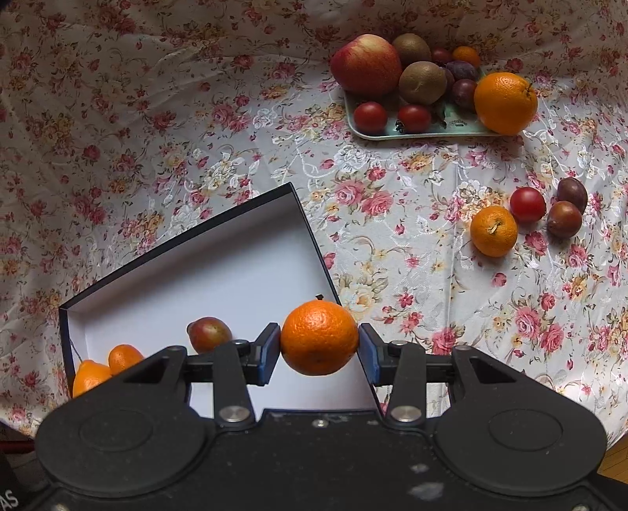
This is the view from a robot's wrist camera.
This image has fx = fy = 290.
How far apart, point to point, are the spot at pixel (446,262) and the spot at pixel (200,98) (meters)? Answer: Approx. 0.332 m.
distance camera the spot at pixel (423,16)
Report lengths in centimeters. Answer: Approx. 24.2 cm.
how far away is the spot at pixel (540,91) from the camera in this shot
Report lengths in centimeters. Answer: Approx. 25.8 cm.
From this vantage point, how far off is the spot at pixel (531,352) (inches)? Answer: Approx. 7.5 in.
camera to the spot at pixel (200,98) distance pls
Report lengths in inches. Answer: Approx. 11.9 in.
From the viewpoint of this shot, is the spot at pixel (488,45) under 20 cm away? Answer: Nope.
